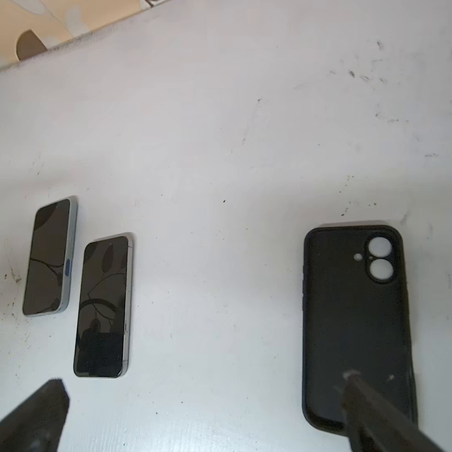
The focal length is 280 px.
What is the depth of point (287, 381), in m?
0.233
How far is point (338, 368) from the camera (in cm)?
21.8
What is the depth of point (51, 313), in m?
0.352
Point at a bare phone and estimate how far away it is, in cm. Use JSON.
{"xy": [46, 298], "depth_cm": 35.8}
